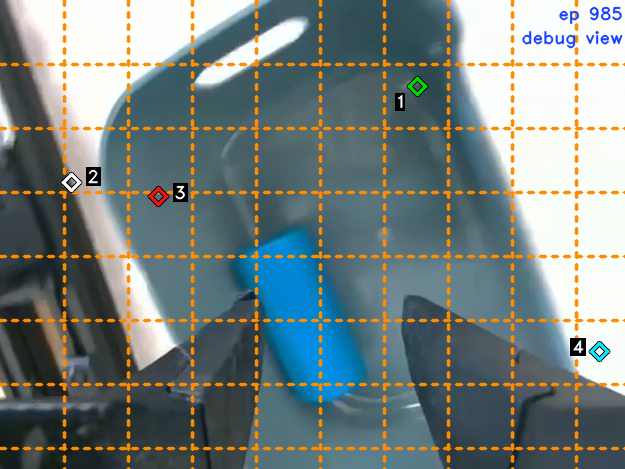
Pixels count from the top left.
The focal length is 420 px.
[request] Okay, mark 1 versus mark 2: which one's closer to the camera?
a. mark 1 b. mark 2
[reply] a
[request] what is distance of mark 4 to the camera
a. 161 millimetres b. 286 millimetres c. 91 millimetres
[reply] a
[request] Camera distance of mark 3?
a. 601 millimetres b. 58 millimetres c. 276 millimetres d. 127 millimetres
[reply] d
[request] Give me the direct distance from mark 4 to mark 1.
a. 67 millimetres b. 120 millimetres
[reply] b
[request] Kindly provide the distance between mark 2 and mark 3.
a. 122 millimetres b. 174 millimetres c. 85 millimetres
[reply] c
